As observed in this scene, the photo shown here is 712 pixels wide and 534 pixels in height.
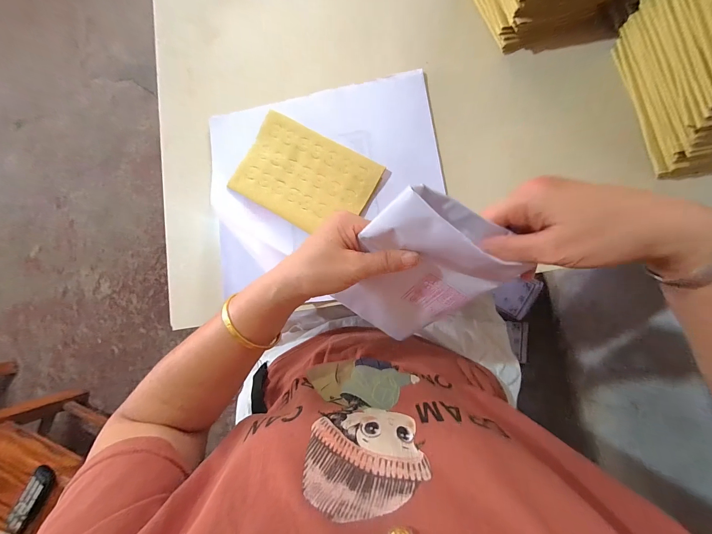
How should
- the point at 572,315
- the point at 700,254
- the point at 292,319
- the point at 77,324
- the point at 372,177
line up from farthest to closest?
1. the point at 77,324
2. the point at 572,315
3. the point at 292,319
4. the point at 372,177
5. the point at 700,254

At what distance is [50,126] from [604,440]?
2.291m

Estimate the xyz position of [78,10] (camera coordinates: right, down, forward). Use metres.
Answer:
(-1.272, -1.181, 1.378)

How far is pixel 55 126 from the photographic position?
1276 mm

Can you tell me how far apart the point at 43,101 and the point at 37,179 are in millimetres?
360

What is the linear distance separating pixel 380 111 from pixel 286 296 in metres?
0.338

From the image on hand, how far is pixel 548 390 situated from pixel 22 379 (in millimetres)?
1838

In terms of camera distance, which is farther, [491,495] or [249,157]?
[249,157]

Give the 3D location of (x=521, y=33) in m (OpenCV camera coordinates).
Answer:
(0.217, -0.304, 0.390)

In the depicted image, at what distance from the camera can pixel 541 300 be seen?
992 mm

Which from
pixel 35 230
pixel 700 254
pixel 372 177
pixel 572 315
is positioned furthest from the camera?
pixel 35 230

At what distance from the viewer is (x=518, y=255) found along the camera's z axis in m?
0.221

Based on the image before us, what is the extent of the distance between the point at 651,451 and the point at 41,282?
1.960m

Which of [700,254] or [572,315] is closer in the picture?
[700,254]

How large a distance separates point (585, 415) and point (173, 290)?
1097mm

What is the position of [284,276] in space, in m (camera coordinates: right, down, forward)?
(-0.061, 0.007, 0.257)

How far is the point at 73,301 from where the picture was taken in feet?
3.632

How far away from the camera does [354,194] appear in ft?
1.321

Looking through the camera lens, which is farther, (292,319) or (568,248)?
(292,319)

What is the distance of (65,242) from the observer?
1.195m

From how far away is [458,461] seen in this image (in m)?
0.216

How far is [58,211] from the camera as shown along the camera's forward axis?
123.3 cm

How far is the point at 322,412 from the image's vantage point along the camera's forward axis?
0.275 metres
